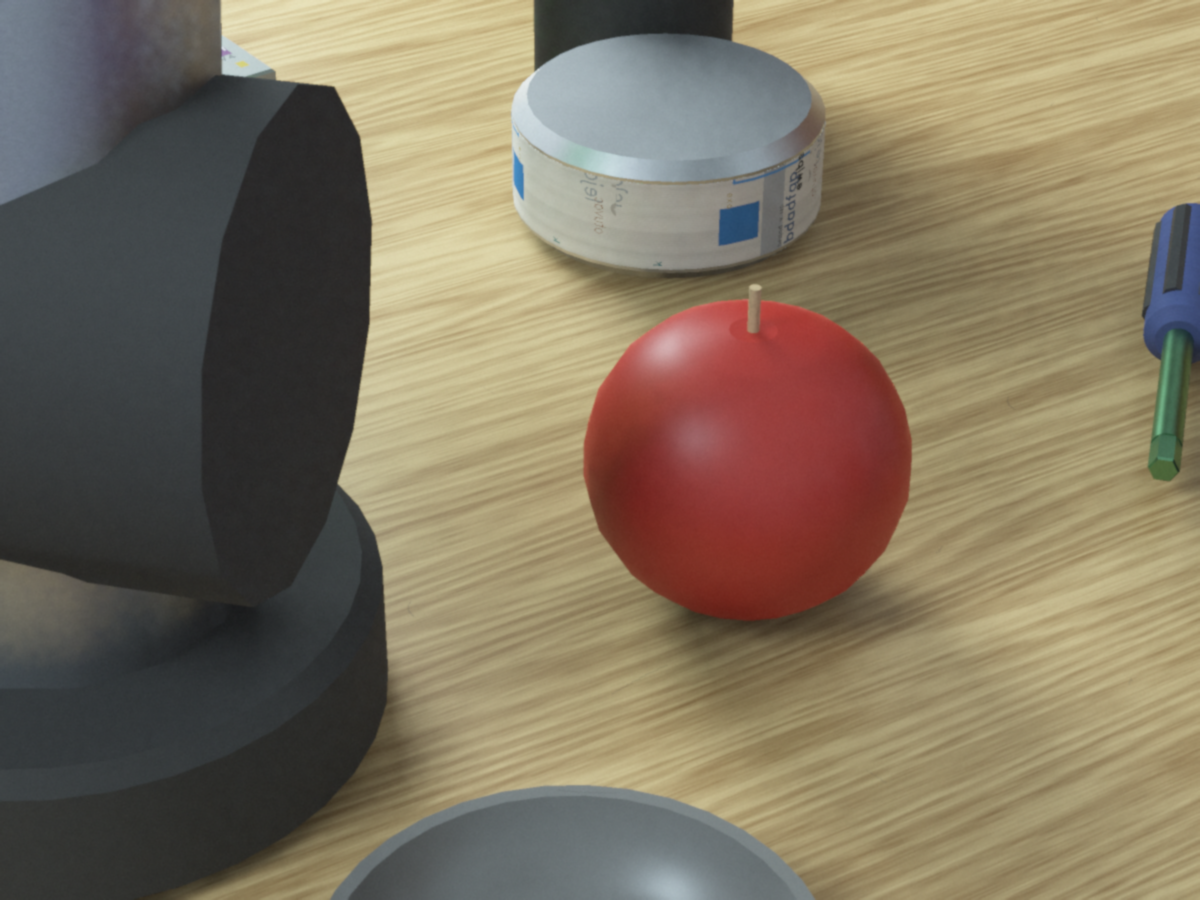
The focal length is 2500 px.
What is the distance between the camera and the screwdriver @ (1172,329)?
0.619 m.
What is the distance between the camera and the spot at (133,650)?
0.468 m.
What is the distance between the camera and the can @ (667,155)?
0.646 m.
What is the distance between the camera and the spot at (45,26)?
0.407 m.
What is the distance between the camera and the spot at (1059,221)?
0.690 m.
